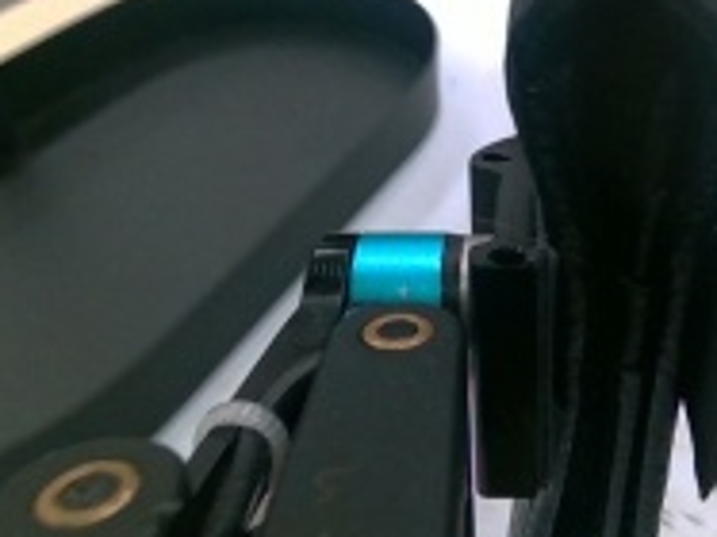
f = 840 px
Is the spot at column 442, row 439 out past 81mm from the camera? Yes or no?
No
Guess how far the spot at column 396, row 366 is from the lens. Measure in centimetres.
7.1cm
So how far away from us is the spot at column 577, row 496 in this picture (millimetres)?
92mm
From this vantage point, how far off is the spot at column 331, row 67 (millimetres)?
388mm
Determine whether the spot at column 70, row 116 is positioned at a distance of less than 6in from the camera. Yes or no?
No
